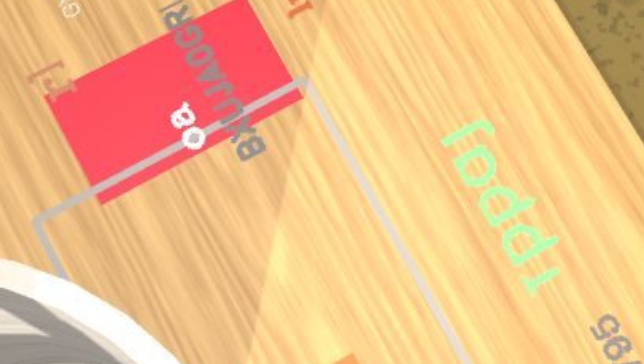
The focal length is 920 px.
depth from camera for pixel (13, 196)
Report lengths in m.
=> 0.179 meters.
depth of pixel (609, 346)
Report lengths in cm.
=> 17.9 centimeters.
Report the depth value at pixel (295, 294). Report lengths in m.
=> 0.178 meters.
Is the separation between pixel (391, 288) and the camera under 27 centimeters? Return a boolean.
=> True
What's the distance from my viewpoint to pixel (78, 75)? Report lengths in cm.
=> 18.3 centimeters.
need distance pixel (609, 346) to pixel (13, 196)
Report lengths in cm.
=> 11.9 centimeters.
